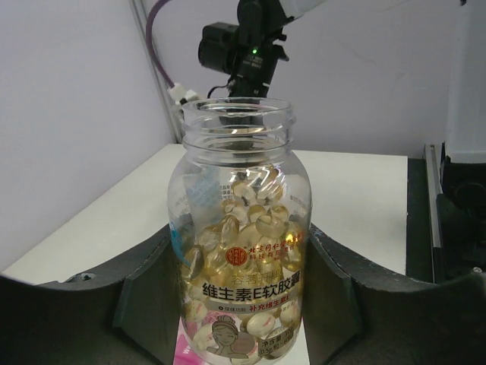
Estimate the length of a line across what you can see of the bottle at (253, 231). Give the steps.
Actual size ≈ 4.7 cm
Edge pixels: (171, 231), (307, 231)
Apparent size = 307 - 171 = 136 px
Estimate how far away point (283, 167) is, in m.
0.097
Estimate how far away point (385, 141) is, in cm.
74.9
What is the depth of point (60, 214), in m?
0.702
